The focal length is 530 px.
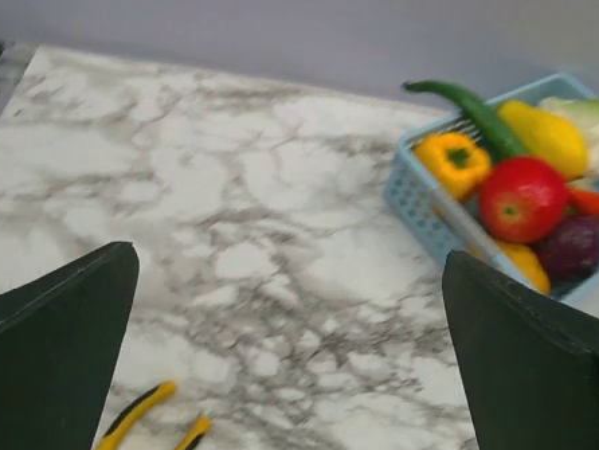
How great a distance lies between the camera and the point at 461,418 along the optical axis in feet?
1.48

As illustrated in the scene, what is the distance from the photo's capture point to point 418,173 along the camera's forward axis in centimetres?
48.5

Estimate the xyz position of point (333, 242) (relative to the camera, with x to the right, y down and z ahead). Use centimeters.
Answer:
(3.4, 1.7, 52.6)

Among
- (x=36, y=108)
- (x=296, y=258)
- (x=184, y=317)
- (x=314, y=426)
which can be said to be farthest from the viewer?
(x=36, y=108)

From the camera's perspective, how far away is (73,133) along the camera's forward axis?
53.9cm

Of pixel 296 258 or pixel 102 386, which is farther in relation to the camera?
pixel 296 258

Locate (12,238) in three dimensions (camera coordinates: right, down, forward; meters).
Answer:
(-0.251, 0.011, 0.463)

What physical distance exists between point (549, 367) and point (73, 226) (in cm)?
46.7

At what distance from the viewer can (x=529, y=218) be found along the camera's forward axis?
1.487 feet

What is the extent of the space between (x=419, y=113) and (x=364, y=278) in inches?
10.38

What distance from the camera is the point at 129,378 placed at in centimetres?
41.7

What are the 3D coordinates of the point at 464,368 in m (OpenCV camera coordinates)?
(0.040, 0.035, 0.130)

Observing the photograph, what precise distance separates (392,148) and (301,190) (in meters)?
0.14

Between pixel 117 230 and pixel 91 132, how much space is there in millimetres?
126

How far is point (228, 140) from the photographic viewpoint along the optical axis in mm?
576

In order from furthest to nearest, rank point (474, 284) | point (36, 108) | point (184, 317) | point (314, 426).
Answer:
point (36, 108) > point (184, 317) > point (314, 426) > point (474, 284)

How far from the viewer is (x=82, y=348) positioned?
116mm

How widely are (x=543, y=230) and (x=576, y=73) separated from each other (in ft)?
0.91

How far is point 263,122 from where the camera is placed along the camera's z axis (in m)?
0.60

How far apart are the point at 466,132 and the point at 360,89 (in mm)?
166

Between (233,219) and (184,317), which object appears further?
(233,219)

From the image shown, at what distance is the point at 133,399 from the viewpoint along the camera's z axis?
40.8 cm

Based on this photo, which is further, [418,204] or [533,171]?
[418,204]
